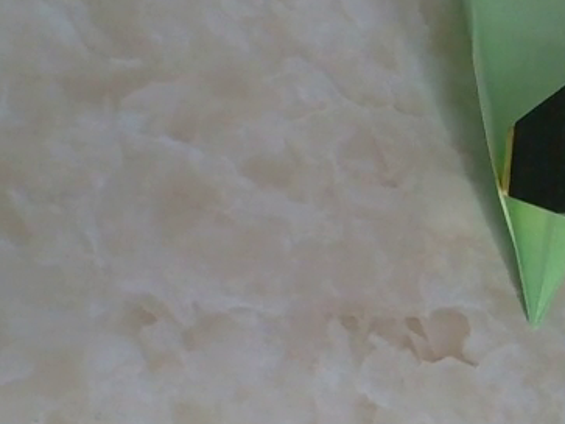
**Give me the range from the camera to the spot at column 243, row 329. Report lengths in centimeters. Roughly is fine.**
About 25 centimeters from the camera.

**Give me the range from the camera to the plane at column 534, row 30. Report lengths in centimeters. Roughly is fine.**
About 40 centimeters from the camera.

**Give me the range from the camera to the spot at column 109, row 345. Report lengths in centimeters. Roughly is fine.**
About 22 centimeters from the camera.

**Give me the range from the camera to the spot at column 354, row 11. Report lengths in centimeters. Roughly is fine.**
About 34 centimeters from the camera.

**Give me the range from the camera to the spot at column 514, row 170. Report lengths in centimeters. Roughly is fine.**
About 31 centimeters from the camera.

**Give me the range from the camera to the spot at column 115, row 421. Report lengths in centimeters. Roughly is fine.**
About 21 centimeters from the camera.

